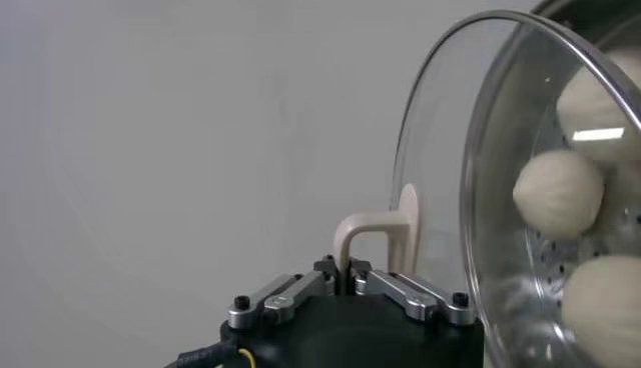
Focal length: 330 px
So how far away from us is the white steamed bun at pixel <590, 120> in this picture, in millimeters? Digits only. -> 227
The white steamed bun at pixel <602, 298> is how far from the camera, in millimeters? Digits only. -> 219
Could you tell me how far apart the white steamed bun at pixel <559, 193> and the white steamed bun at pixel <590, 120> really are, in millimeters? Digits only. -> 68
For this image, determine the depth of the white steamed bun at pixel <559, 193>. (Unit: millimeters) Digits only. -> 271
